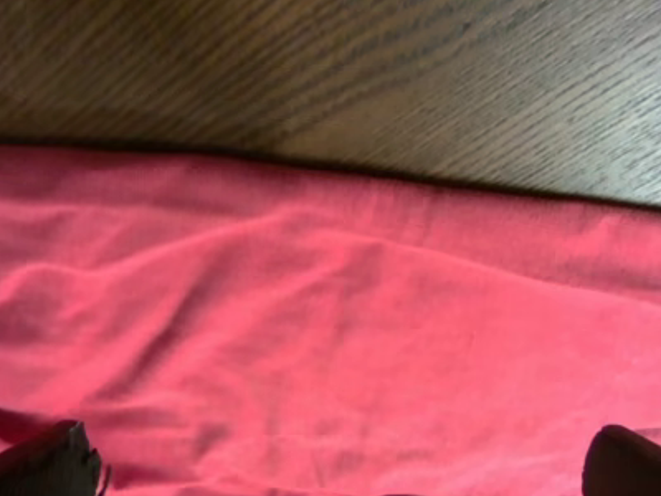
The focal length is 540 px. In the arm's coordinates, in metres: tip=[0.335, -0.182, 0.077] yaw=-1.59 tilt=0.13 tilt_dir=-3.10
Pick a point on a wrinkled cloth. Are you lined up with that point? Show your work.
Wrinkled cloth: at (341, 349)
Where the gripper would land: (338, 222)
Error right in the image ≈ 0.001 m
Error up in the image ≈ -0.052 m
Image right, in the arm's axes = (cos(yaw), sin(yaw)) = (cos(-1.59), sin(-1.59)) = (-0.019, -1.000)
Image up, in the arm's axes = (-sin(yaw), cos(yaw)) = (1.000, -0.019)
Move = error right · image right + error up · image up = 0.001 · (-0.019, -1.000) + (-0.052) · (1.000, -0.019) = (-0.052, 0.000) m
Goal = tip + move = (0.335, -0.182) + (-0.052, 0.000) = (0.283, -0.182) m
Distance to move = √((-0.052)² + 0.000²) = 0.052 m
Lined up (within 0.02 m)? 0.052 ≥ 0.02, so no
